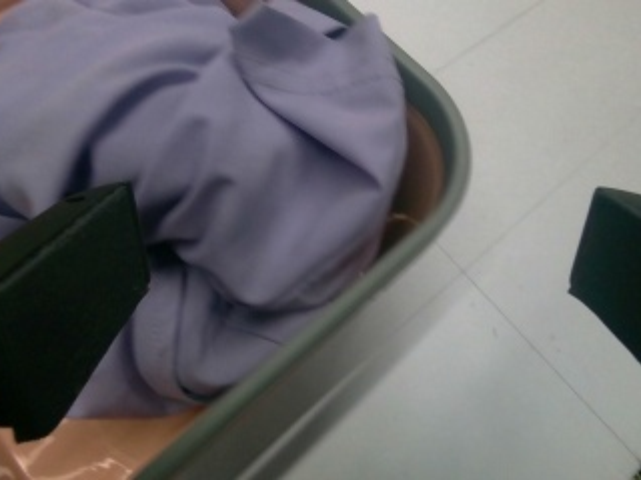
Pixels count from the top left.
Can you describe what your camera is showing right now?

I see a crumpled purple-blue cloth in a grey-green rimmed container with a shiny tan lining, on a pale tiled floor, with my two dark gripper fingers at the sides.

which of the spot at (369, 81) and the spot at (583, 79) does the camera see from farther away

spot at (583, 79)

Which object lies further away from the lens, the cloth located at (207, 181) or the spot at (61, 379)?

cloth located at (207, 181)

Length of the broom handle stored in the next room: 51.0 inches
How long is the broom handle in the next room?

The broom handle is 51.0 inches long.

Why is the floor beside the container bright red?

The floor isn't bright red; it's a pale, whitish tiled floor.

